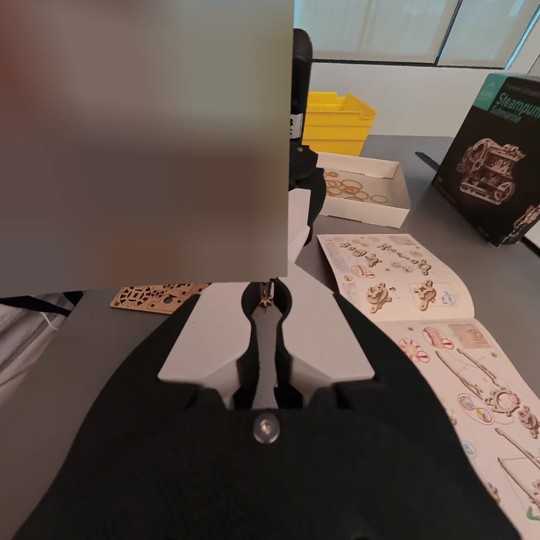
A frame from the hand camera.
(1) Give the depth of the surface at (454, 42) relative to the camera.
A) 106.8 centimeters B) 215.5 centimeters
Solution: B
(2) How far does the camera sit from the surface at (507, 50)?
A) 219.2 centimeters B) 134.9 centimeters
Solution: A
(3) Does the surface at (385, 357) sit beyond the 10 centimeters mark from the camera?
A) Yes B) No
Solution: B
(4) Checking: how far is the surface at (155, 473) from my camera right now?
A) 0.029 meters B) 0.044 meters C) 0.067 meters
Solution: B
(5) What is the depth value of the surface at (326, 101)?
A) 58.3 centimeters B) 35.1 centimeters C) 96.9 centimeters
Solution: A
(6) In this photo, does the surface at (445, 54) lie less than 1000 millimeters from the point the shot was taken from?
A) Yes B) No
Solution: B
